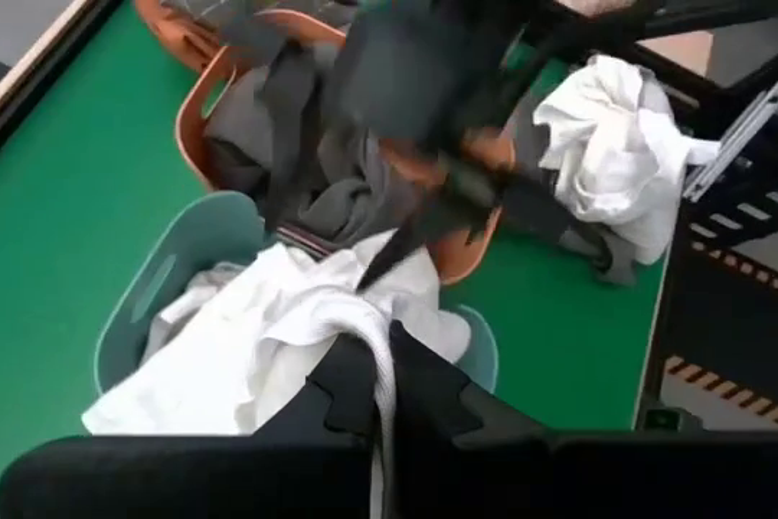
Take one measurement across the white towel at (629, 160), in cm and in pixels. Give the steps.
Actual size ≈ 18.4 cm
Edges: (558, 89), (676, 207)
Size in pixels = √((676 − 558)² + (207 − 89)²) = 167 px
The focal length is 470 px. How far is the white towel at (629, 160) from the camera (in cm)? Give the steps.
Depth = focal length × actual size / size in pixels = 470 × 18.4 / 167 = 51.8 cm
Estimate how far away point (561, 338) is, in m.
0.513
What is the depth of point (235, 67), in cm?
44.0
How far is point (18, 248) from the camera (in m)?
0.444
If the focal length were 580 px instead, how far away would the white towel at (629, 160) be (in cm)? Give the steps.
Depth = focal length × actual size / size in pixels = 580 × 18.4 / 167 = 63.9 cm
